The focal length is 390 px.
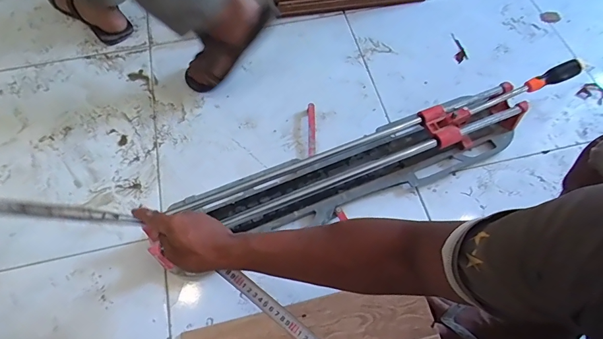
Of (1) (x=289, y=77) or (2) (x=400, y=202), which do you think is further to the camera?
(1) (x=289, y=77)

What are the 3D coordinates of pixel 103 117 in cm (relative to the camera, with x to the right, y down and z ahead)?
(-43.6, -11.5, 86.2)

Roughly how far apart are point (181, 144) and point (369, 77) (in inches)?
17.90

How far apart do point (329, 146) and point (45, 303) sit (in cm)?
58.6

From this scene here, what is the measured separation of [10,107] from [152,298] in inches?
22.56

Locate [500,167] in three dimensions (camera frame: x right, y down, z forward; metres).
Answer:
(0.412, -0.005, 0.811)

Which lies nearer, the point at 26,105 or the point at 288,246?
the point at 288,246

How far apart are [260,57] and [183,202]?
40.1 cm

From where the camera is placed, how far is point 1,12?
3.376 feet

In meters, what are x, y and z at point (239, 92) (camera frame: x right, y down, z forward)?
(-0.143, -0.176, 0.896)

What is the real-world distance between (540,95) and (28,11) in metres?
1.295

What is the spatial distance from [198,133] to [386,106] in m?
0.419

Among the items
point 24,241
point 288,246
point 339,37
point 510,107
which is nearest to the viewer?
point 288,246

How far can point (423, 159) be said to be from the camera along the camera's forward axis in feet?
2.565

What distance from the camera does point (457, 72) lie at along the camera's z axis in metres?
0.969

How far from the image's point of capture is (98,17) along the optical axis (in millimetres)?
926

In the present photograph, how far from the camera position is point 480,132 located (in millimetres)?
796

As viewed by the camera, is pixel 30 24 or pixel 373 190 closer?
pixel 373 190

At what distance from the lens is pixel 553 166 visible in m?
0.823

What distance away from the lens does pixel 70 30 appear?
3.230ft

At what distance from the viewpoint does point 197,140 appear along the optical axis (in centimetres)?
83.6

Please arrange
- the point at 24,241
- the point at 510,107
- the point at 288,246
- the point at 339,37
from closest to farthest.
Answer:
the point at 288,246, the point at 24,241, the point at 510,107, the point at 339,37

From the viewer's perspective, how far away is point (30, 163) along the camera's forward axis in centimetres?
81.1
